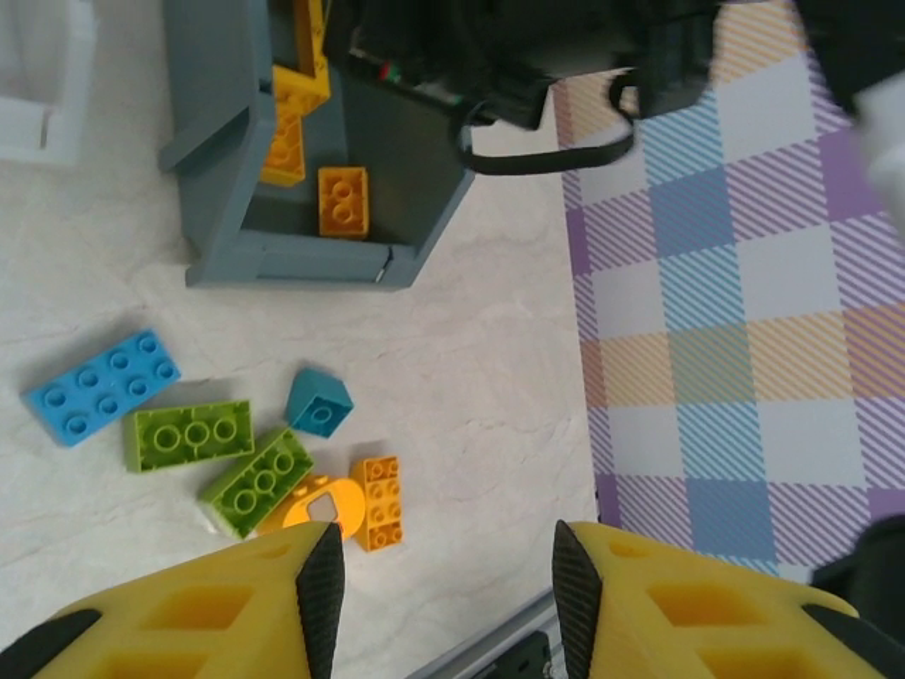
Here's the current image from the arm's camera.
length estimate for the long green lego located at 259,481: 6.4 cm.
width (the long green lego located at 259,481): 3.5 cm.
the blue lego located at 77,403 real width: 3.2 cm.
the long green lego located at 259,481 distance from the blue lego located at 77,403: 11.0 cm.
